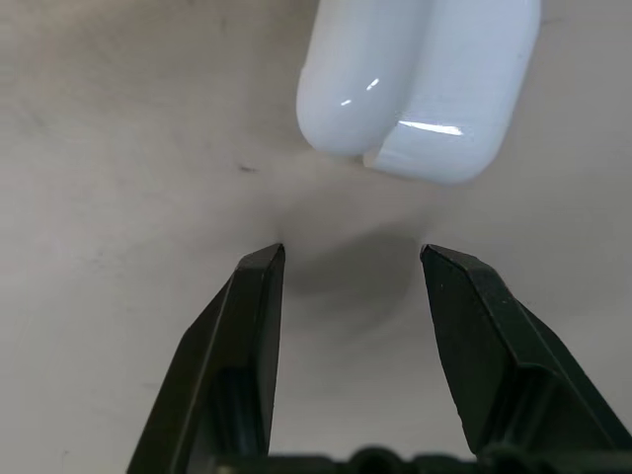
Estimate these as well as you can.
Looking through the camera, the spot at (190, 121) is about 3.4 in away.
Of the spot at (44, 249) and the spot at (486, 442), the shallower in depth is the spot at (486, 442).
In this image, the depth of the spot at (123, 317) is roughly 4.0 in.
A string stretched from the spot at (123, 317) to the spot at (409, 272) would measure 3.0 in.
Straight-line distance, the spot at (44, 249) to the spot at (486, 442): 4.2 in.
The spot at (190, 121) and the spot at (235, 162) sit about 0.5 in from each other.
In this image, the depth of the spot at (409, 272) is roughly 4.1 in.
